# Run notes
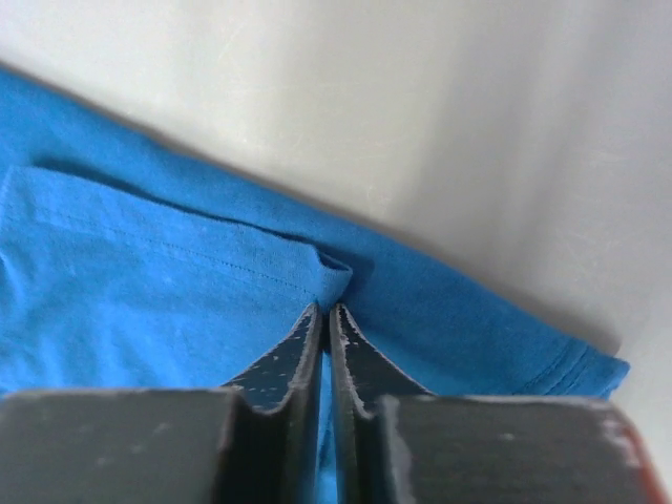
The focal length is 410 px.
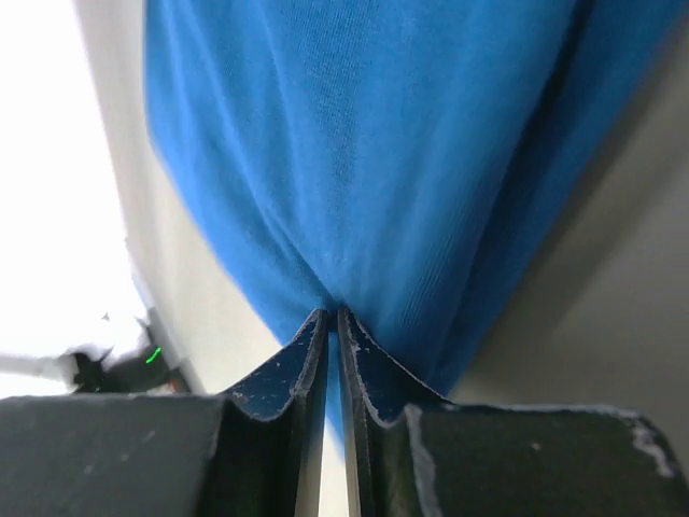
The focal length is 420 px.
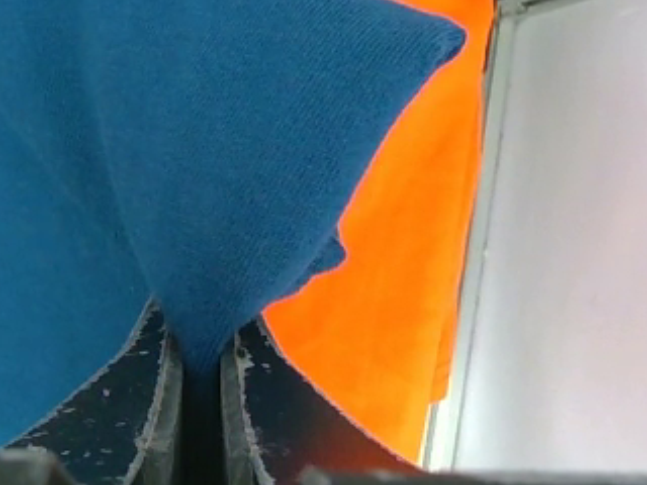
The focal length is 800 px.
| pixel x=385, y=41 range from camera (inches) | 4.7 |
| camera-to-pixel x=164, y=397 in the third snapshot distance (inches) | 3.7 |
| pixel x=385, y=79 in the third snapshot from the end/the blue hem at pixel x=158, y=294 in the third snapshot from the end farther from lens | blue hem at pixel x=158, y=294 in the third snapshot from the end |
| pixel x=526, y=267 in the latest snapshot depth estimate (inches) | 16.7 |
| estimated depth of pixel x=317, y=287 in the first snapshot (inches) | 5.7 |
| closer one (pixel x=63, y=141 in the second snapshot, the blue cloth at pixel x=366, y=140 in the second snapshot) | blue cloth at pixel x=366, y=140 in the second snapshot |
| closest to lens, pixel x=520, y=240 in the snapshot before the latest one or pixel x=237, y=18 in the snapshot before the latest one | pixel x=520, y=240 in the snapshot before the latest one |
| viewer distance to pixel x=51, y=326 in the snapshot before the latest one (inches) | 32.6 |
